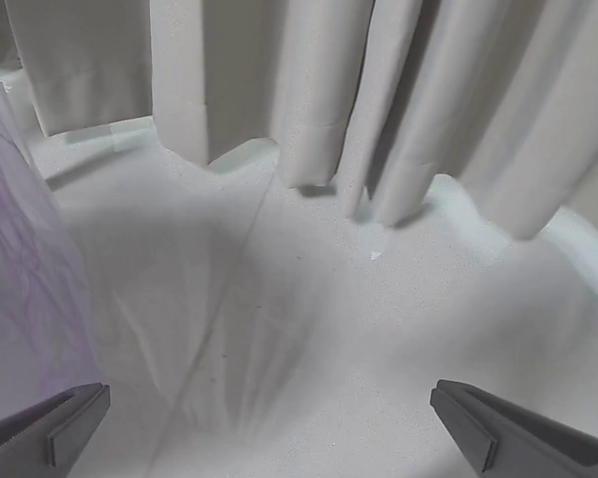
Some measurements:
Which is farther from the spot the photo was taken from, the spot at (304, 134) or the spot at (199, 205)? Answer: The spot at (199, 205).
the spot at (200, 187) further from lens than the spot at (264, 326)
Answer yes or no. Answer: Yes.
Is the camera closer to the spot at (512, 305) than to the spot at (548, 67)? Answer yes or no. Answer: No.
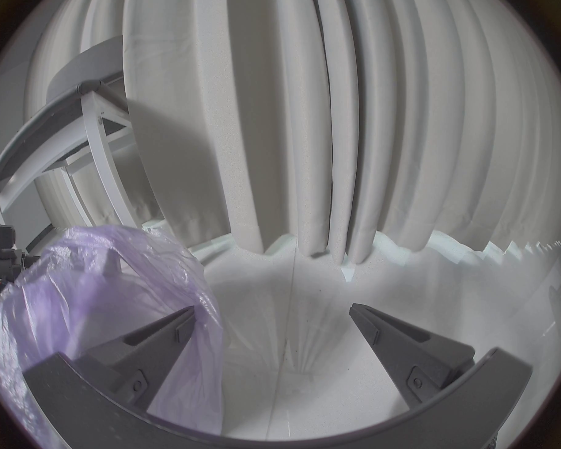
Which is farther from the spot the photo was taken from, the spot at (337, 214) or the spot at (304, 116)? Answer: The spot at (337, 214).
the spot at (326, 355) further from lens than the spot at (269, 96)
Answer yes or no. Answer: No.
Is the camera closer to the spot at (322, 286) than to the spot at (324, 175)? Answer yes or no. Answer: No.
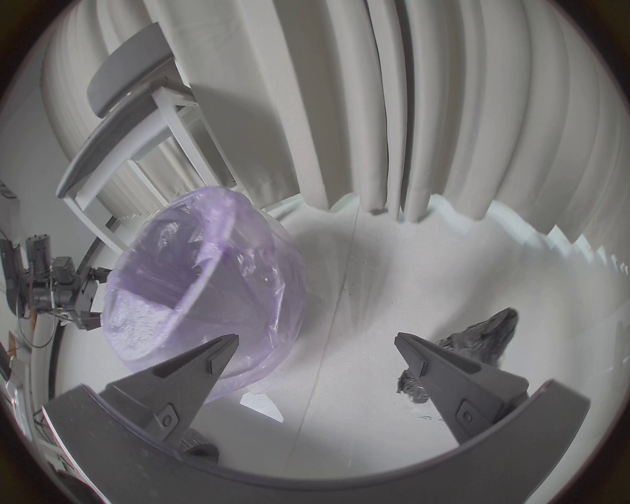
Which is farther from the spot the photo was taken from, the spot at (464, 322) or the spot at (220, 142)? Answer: The spot at (220, 142).
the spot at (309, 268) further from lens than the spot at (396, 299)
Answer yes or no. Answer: Yes.
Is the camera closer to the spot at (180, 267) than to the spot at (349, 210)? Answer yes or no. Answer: Yes.
